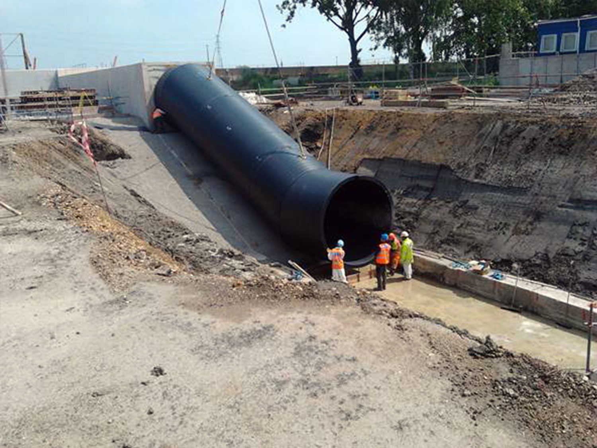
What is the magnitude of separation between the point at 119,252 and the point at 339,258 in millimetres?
4479

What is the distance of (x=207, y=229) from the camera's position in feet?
45.9

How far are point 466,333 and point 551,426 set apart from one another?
7.61ft

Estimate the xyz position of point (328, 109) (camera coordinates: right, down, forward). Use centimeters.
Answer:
(117, -454, 2098)

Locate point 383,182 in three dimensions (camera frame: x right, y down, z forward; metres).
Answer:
(2.63, -1.29, 16.50)

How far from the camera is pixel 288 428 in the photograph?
5.03 m

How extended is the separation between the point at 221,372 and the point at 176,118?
12663 mm

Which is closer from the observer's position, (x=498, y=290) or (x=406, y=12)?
(x=498, y=290)

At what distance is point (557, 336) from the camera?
9.96 metres

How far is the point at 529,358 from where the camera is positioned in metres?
6.22

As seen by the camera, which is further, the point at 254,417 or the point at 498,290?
the point at 498,290

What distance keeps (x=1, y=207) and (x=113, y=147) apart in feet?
19.0

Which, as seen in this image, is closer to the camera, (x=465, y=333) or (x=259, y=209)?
(x=465, y=333)

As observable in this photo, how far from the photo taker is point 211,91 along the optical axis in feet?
53.0

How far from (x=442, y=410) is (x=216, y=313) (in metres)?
3.26

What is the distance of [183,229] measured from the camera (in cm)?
1287

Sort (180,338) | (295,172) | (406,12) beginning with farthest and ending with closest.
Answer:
(406,12) → (295,172) → (180,338)

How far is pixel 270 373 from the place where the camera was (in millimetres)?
5840

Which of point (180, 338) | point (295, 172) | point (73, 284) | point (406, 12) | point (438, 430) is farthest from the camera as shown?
point (406, 12)

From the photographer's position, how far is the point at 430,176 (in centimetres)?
1527

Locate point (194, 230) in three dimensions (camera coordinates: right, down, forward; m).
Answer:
(-2.69, 0.17, 13.65)

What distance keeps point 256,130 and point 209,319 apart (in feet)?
27.3

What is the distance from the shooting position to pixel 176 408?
530 centimetres
